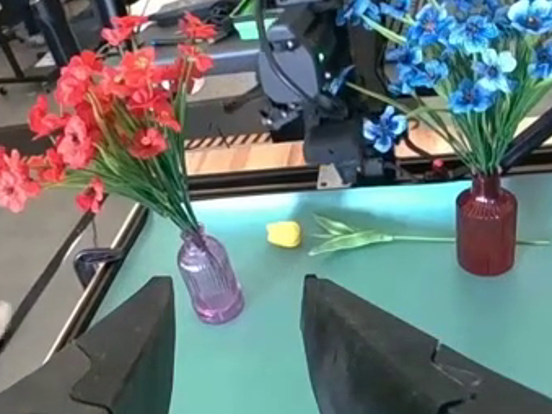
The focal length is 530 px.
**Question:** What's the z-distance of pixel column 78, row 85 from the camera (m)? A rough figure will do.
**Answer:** Depth: 0.43 metres.

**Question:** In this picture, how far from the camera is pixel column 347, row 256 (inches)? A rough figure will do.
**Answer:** 27 inches or so.

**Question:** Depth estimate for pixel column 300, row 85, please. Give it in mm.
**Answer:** Maybe 519 millimetres.

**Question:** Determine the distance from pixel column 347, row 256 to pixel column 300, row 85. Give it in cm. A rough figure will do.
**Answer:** Around 26 centimetres.

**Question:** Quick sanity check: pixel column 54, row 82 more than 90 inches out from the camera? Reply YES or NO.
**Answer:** YES

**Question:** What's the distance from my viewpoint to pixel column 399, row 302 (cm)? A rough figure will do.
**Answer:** About 62 centimetres.

